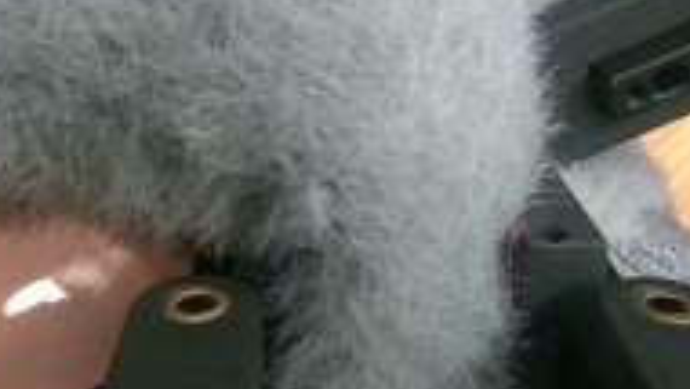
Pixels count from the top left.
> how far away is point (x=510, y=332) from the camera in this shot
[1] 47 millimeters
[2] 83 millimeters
2
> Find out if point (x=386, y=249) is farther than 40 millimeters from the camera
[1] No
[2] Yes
2
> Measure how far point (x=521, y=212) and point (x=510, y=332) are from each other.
13 millimeters
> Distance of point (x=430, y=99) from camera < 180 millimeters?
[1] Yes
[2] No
1
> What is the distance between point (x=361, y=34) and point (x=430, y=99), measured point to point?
10 millimeters
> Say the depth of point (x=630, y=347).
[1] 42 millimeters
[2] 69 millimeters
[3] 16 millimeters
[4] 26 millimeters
2
